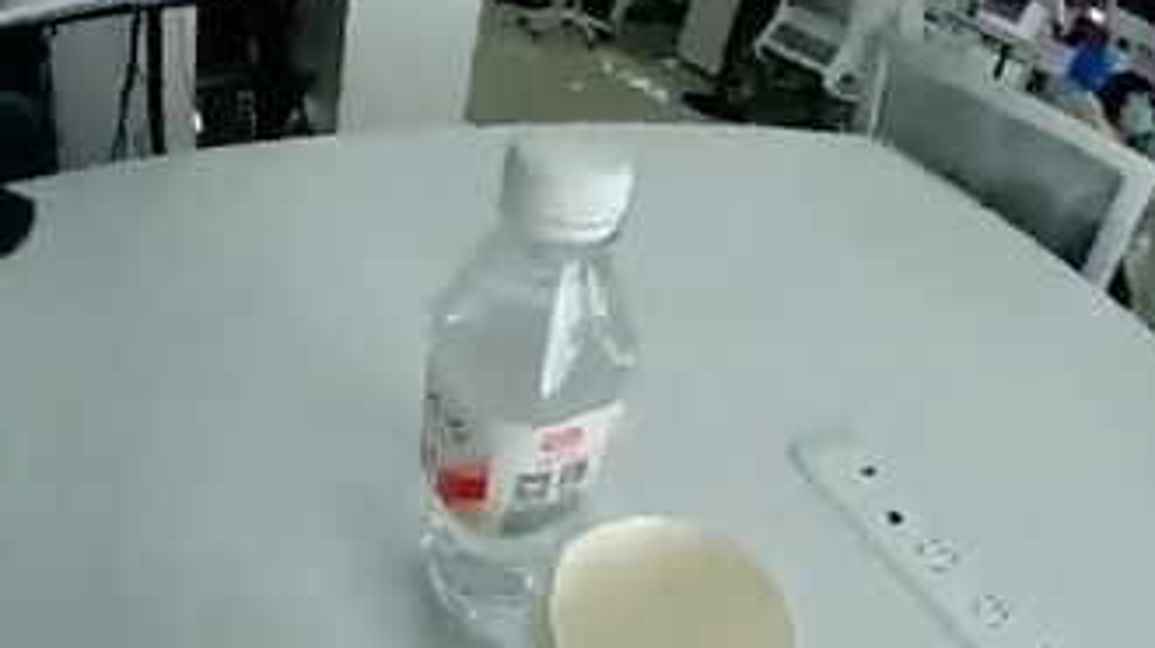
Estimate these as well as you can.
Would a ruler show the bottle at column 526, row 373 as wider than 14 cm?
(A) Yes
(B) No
(B)
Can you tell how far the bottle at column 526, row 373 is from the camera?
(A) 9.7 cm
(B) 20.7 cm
(B)
